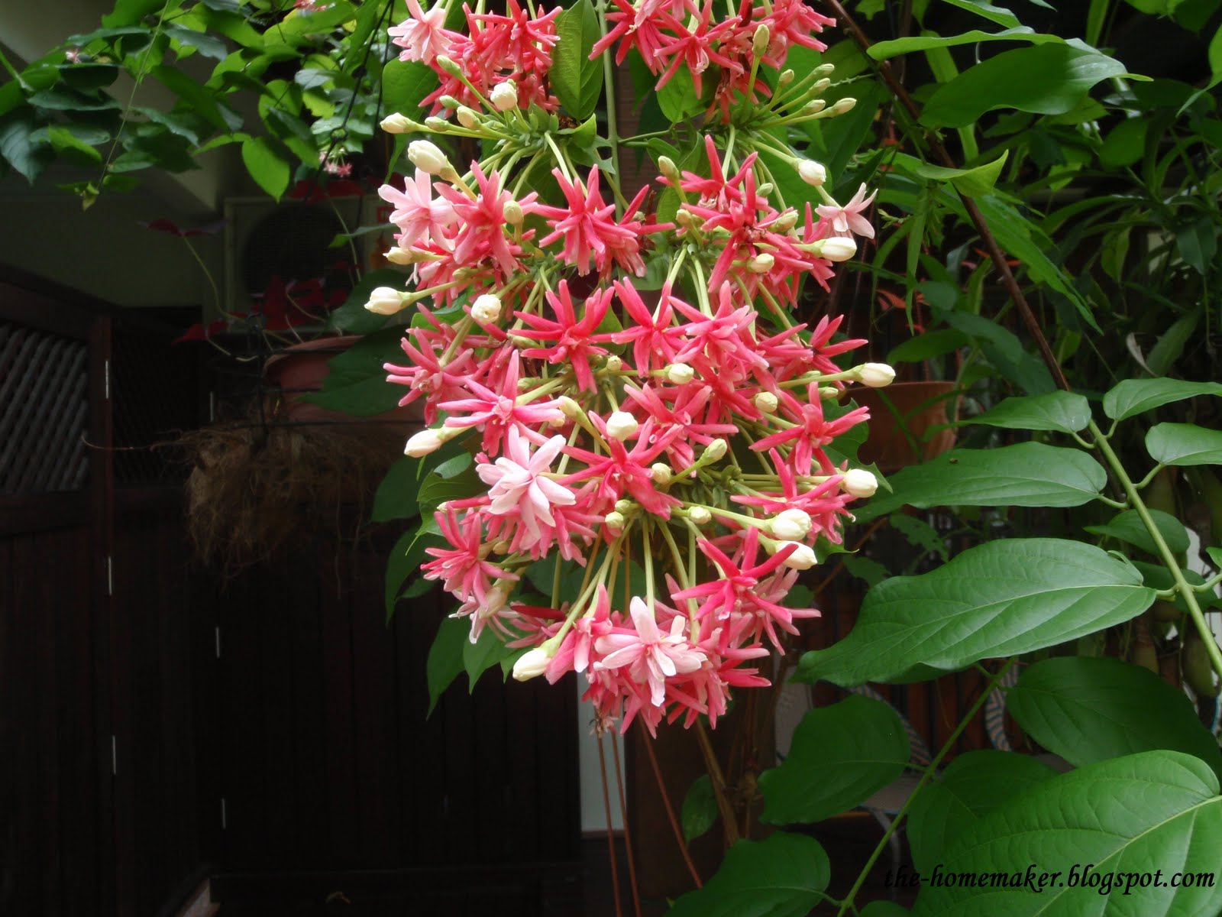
Give the depth of the pink flower located at (649, 651) relative to the camera.
(1) 35.9 cm (2) 51.5 cm (3) 25.0 cm (4) 74.0 cm
Answer: 1
So which is further, the brown twig located at (667, 804) or the green leaf located at (983, 611)?
(1) the brown twig (2) the green leaf
Answer: 1
i need the depth for the point at (763, 111)
(1) 28.4 cm (2) 44.4 cm
Answer: 2
